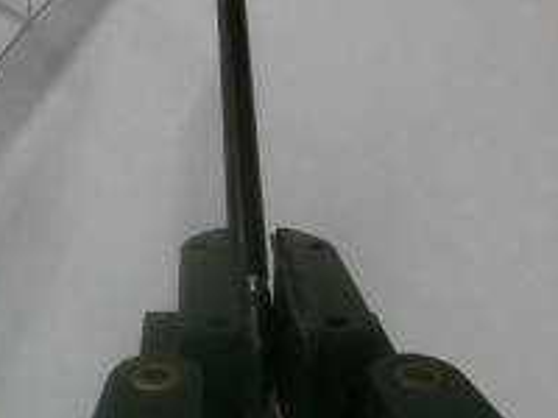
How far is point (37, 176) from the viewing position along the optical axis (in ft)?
0.581

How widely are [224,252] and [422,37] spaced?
7.58 inches

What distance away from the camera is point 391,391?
0.226 feet

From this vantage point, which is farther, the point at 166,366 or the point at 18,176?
the point at 18,176

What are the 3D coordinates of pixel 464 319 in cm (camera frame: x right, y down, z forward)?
(6.2, 3.8, 21.4)

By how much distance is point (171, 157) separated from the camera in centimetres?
19.6

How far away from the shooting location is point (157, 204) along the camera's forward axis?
0.188m

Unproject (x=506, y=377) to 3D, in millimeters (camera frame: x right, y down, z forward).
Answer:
(75, 57, 212)

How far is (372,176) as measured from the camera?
0.731 feet

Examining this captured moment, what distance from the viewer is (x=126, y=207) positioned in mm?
184

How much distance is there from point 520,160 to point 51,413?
0.647 ft

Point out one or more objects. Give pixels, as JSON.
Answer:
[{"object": "pen", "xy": [238, 90]}]

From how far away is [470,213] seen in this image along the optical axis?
0.764ft

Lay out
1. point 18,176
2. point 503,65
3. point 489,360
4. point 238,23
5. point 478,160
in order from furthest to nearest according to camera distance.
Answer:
point 503,65, point 478,160, point 489,360, point 18,176, point 238,23

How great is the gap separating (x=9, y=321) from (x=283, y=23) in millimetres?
147

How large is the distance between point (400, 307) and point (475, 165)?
0.228 feet

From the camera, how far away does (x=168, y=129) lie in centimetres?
20.0

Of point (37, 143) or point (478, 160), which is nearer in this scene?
point (37, 143)
